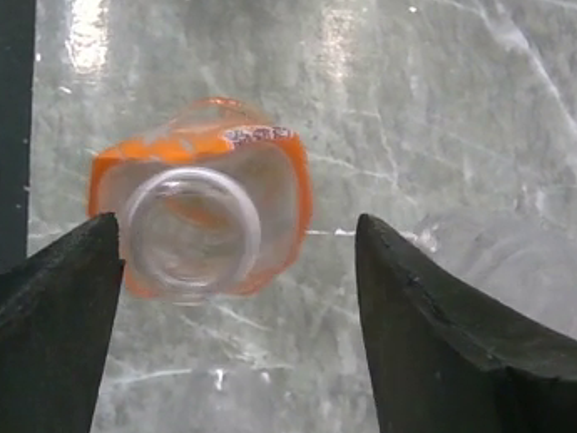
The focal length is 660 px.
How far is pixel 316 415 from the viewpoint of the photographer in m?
0.384

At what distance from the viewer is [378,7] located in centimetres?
35.3

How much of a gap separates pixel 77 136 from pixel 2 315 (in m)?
0.278

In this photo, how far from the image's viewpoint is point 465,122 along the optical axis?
367mm

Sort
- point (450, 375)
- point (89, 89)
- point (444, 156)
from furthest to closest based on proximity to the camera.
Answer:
1. point (444, 156)
2. point (89, 89)
3. point (450, 375)

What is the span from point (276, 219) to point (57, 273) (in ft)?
0.262

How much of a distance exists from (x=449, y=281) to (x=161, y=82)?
0.275m

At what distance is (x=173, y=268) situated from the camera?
6.58 inches

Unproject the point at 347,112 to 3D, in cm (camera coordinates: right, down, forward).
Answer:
(3.2, -5.7, 36.0)

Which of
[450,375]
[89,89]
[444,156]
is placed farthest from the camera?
[444,156]

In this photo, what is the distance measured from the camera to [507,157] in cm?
37.2

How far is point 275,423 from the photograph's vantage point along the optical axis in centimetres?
38.3

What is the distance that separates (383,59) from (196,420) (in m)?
0.227

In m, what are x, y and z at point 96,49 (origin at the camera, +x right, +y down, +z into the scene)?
(-0.104, -0.090, 0.343)

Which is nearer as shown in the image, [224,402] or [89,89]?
[89,89]

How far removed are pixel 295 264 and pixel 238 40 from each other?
0.416 feet

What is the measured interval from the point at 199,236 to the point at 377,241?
0.057m

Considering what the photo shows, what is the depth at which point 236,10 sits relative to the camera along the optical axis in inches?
13.64

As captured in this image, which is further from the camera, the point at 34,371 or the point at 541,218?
the point at 541,218

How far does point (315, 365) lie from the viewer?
14.96 inches

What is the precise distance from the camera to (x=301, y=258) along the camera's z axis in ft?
1.211

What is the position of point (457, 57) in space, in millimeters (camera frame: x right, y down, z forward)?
(93, -88, 361)

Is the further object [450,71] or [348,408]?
[348,408]
